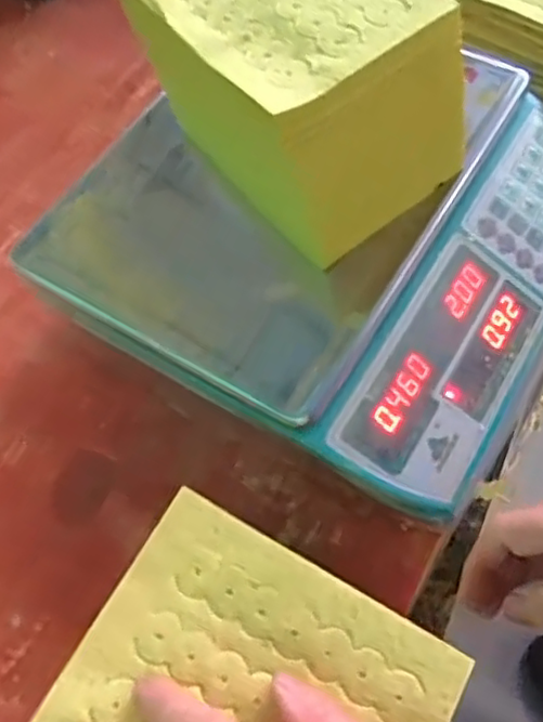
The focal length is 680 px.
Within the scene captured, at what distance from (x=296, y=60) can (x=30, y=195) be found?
1.205 feet

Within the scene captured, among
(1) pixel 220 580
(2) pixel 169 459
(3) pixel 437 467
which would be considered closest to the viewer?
(1) pixel 220 580

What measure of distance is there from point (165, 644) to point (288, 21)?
30.6 cm

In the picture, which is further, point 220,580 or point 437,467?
point 437,467

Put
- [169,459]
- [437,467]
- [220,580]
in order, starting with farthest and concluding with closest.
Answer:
[169,459] → [437,467] → [220,580]

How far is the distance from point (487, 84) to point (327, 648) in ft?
1.187

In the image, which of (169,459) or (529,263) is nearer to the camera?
(529,263)

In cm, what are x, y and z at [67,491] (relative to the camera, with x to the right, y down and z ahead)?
(-12.8, 8.3, 50.4)

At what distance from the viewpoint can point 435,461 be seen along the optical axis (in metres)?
0.403

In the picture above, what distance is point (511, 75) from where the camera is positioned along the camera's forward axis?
431 mm

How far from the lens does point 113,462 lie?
501mm

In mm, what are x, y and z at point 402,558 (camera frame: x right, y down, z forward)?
(87, 120, 427)

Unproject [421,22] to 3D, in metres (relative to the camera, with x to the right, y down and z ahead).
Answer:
(0.076, -0.170, 0.313)

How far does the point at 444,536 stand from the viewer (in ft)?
1.385

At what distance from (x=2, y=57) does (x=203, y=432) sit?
458mm

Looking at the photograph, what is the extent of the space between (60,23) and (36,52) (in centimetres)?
4.0

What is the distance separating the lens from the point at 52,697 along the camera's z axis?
1.117 ft

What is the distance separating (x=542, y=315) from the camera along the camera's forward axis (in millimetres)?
428

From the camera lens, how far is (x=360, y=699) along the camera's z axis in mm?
311

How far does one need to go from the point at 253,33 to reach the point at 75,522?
33.3cm

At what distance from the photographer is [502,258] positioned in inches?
16.86

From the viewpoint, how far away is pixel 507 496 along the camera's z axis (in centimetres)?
123.1

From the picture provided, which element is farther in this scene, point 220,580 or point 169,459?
point 169,459
